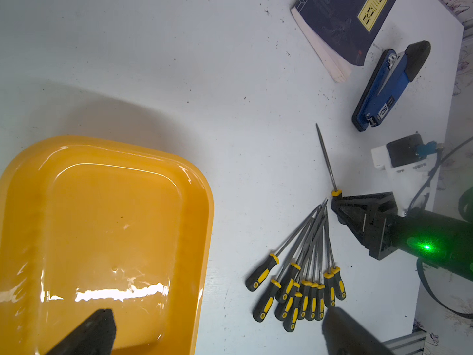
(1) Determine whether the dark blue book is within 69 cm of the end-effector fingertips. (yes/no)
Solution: yes
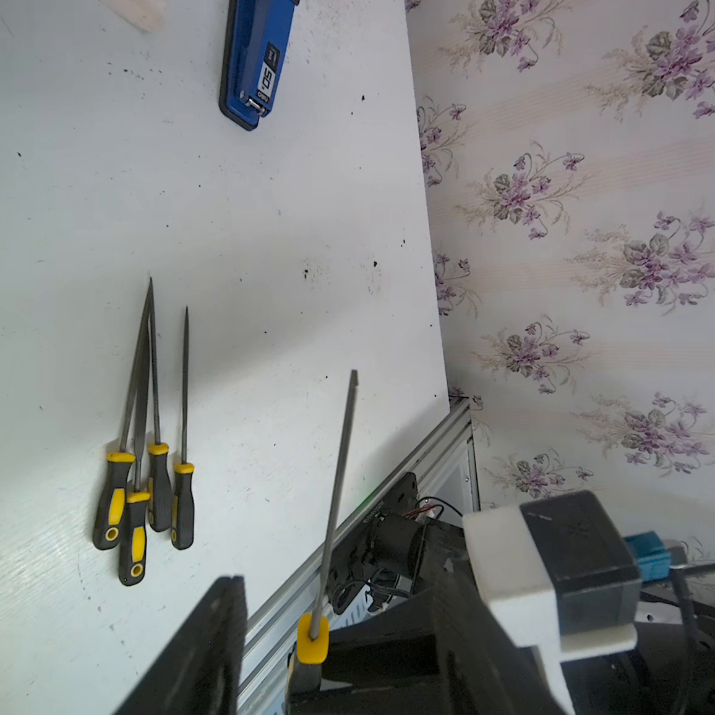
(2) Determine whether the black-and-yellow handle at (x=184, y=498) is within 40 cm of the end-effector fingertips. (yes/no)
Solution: yes
